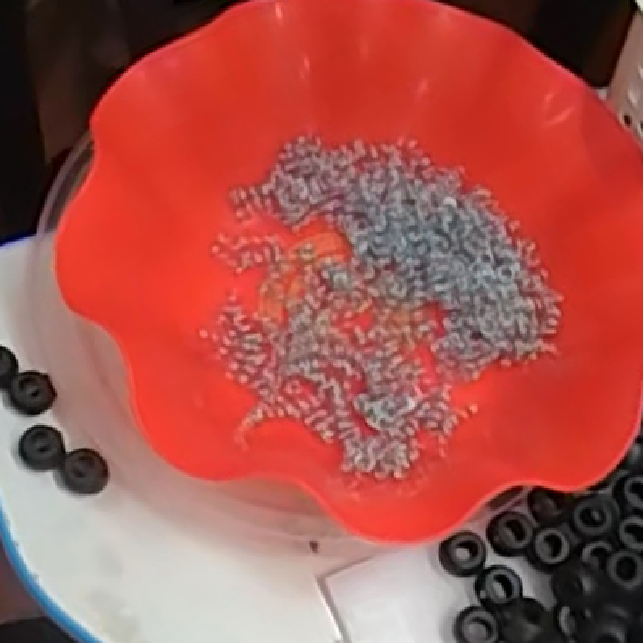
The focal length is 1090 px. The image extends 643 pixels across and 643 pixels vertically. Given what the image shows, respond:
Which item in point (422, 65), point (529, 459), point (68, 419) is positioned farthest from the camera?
point (422, 65)

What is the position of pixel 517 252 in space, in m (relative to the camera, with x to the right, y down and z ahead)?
(0.084, -0.029, 0.469)

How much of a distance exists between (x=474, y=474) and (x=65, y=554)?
155 mm

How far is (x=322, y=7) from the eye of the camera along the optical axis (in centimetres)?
46.3

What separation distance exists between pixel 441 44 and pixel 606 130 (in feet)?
0.269

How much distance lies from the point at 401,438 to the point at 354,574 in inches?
2.20

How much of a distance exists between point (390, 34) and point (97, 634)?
0.905 feet

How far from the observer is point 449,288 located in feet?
1.516

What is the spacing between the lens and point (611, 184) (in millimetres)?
446

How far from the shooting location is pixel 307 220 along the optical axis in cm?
47.8

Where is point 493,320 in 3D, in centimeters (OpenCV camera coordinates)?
(7.2, 0.0, 45.6)

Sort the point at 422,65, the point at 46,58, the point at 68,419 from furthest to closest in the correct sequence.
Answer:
the point at 46,58
the point at 422,65
the point at 68,419

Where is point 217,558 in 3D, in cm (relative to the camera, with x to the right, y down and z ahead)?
(-4.0, 9.1, 41.1)

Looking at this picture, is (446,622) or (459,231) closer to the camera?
(446,622)

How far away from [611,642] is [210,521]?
154 mm

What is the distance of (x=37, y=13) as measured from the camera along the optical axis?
87.9 centimetres

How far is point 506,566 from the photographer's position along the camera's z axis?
41.0 cm

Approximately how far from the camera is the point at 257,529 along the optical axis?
417 millimetres

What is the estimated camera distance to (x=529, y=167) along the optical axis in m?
0.471

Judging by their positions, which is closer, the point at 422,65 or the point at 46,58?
the point at 422,65

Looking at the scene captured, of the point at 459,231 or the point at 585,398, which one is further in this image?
the point at 459,231

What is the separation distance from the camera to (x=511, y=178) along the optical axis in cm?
47.7

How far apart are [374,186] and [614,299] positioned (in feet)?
0.379
